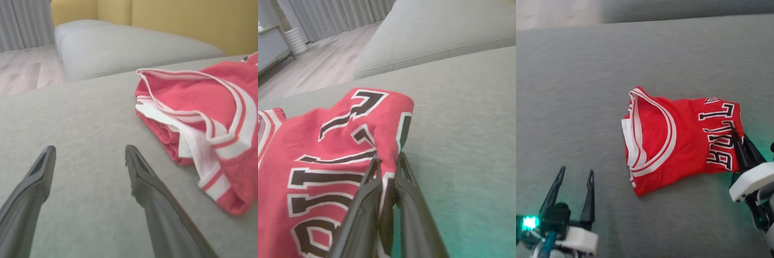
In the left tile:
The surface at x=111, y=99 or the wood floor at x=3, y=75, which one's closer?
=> Looks like the surface at x=111, y=99.
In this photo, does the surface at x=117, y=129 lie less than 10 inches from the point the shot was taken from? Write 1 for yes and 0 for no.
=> 1
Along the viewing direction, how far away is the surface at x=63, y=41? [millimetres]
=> Looks like 1274 millimetres.
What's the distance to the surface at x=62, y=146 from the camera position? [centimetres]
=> The surface at x=62, y=146 sits about 18.5 centimetres away.
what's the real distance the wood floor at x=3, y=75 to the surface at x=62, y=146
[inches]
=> Best guess: 78.6 inches.
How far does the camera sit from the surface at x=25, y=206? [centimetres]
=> Its depth is about 5.7 centimetres.
